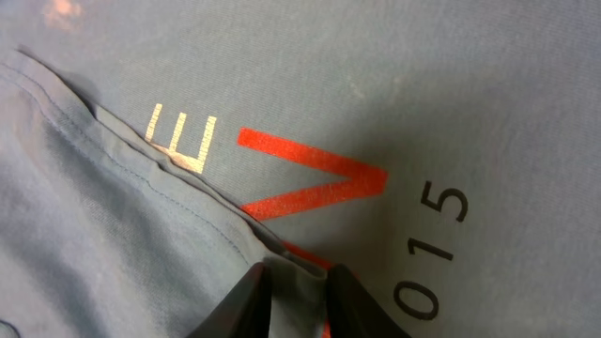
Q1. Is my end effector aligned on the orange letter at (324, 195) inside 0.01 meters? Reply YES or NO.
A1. NO

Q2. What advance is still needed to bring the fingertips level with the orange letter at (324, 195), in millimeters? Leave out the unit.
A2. 21

